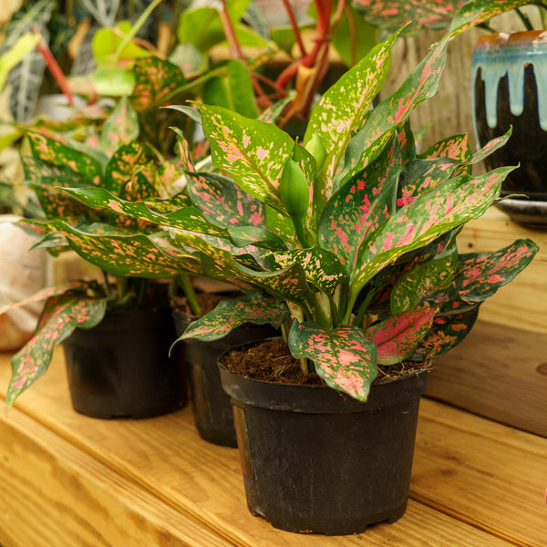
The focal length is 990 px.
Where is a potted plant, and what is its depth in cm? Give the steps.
Location: (341, 286)
Opposite edges: (319, 531), (377, 46)
Size in the image = sqrt((377 - 319)^2 + (531 - 46)^2) = 488 px
Actual size ≈ 34.5 cm
Depth = focal length * actual size / size in the image = 990 * 34.5 / 488 = 70.0 cm
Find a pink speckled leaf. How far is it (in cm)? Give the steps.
Location: (345, 109)
Opposite edges: (316, 201), (397, 33)
Size in the image = sqrt((397 - 316)^2 + (201 - 33)^2) = 187 px
Actual size ≈ 12.9 cm
Depth = focal length * actual size / size in the image = 990 * 12.9 / 187 = 68.3 cm
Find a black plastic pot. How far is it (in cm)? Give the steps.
Location: (325, 452)
Opposite edges: (239, 443), (410, 459)
Size in the image = sqrt((410 - 239)^2 + (459 - 443)^2) = 172 px
Actual size ≈ 12.3 cm
Depth = focal length * actual size / size in the image = 990 * 12.3 / 172 = 70.8 cm
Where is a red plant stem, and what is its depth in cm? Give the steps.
Location: (54, 67)
Opposite edges: (33, 25), (73, 104)
Size in the image = sqrt((73 - 33)^2 + (104 - 25)^2) = 89 px
Actual size ≈ 10.7 cm
Depth = focal length * actual size / size in the image = 990 * 10.7 / 89 = 119.0 cm
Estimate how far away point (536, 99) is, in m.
0.800
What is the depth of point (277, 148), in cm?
65.5
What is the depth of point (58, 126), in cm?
115.0
